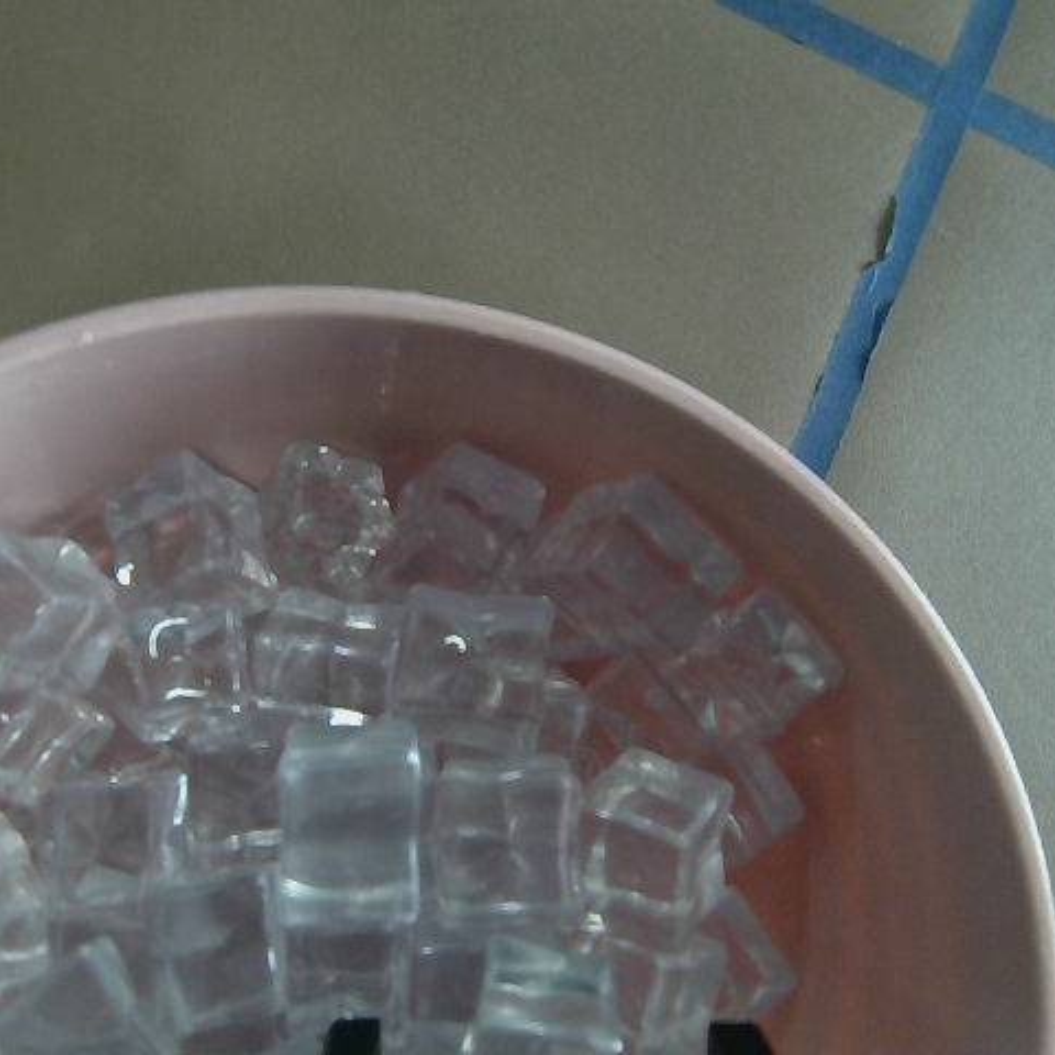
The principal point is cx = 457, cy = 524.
Input: Relative to the camera, where is the ice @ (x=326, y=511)? Axes are x right, y down, z forward; units are inches.
Output: -0.9, -0.1, 7.1
